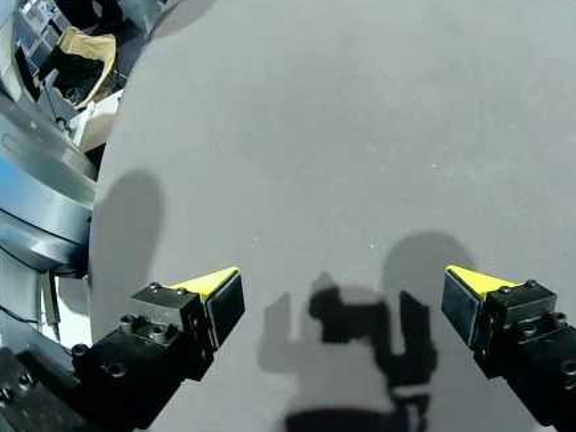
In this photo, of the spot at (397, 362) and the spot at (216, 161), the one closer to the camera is the spot at (397, 362).
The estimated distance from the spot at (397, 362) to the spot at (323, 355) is 5.7 cm.
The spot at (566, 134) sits 17.4 cm from the camera.
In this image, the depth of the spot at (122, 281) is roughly 27.9 cm.
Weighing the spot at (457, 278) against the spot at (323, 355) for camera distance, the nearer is the spot at (457, 278).
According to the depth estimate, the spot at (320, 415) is 18.9 cm from the camera.
